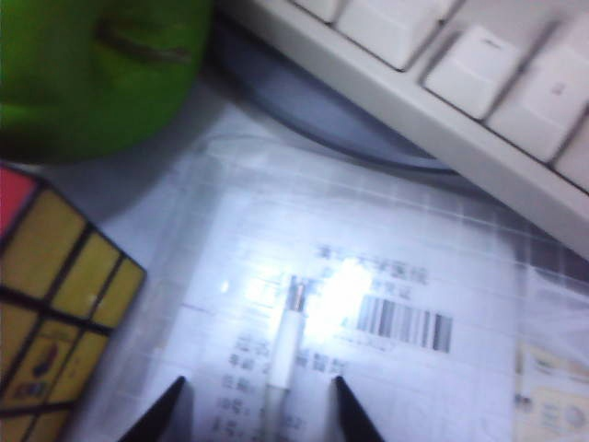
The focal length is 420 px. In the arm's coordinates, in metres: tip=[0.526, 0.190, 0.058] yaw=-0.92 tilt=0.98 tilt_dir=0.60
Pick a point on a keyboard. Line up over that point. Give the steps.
Keyboard: pixel (481, 80)
Going straight down, the gripper lands at: (261, 385)
Gap right in the image ≈ 0.053 m
Gap up in the image ≈ 0.073 m
Image right, in the arm's axes = (cos(yaw), sin(yaw)) = (cos(-0.92), sin(-0.92)) = (0.606, -0.796)
Image up, in the arm's axes = (-sin(yaw), cos(yaw)) = (0.796, 0.606)
Move = gap right × image right + gap up × image up = 0.053 × (0.606, -0.796) + 0.073 × (0.796, 0.606) = (0.090, 0.002) m
Target = tip + move = (0.526, 0.190) + (0.090, 0.002) = (0.616, 0.192) m
Length of the move = √(0.090² + 0.002²) = 0.090 m
Lined up before moving (within 0.02 m)? 0.090 ≥ 0.02, so no
